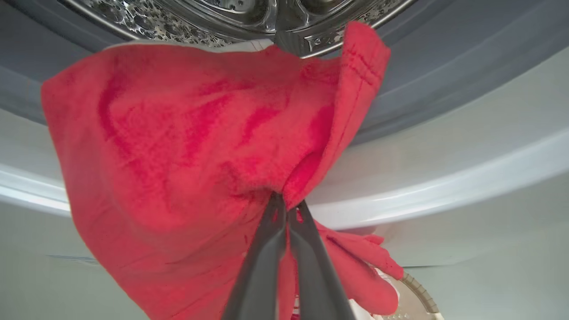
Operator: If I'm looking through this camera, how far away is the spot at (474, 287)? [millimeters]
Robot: around 360 mm
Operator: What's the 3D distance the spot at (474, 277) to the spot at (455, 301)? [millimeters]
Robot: around 66 mm
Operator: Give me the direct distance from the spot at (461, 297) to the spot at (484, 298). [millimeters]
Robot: around 48 mm
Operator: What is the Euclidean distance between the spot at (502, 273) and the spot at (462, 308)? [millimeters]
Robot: around 126 mm
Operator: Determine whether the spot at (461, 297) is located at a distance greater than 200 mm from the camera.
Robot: yes
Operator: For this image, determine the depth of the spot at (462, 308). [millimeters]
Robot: around 340 mm
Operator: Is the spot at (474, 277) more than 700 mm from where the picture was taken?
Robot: no
